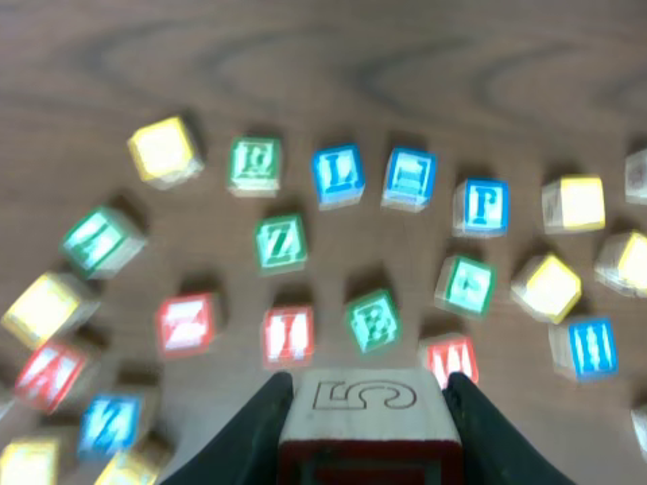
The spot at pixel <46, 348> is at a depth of 28.5 cm.
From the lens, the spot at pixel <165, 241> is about 31.9 cm away.
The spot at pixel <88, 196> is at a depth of 32.3 cm.
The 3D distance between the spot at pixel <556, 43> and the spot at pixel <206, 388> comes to 36.8 cm.
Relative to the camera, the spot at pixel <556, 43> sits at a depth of 32.7 cm.
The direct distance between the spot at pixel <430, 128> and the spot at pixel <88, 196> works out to 25.1 cm.
